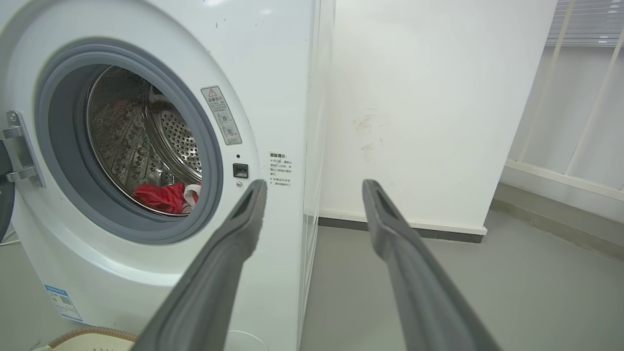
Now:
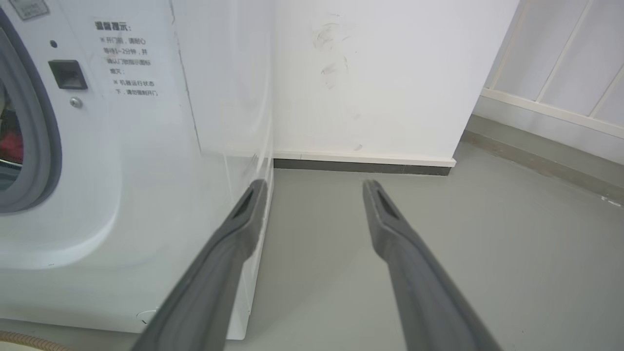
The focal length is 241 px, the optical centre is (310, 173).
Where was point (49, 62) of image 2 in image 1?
[233, 164]
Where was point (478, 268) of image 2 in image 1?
[510, 333]
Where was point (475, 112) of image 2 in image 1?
[505, 182]
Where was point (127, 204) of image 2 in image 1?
hidden
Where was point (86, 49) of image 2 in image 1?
[261, 163]
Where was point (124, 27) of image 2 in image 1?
[283, 156]
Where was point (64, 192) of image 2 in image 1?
[206, 233]
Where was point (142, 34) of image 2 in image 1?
[291, 159]
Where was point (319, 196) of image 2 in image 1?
[357, 254]
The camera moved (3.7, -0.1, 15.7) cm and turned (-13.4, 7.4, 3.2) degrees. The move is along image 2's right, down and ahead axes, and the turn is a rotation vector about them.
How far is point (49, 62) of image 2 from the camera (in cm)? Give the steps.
Same point in image 1: (233, 164)
Lens distortion: too large to triangulate
Depth by eye ≈ 17.4 cm
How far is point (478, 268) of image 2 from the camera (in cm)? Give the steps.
Same point in image 1: (510, 333)
Lens distortion: too large to triangulate
Depth by eye ≈ 60.4 cm
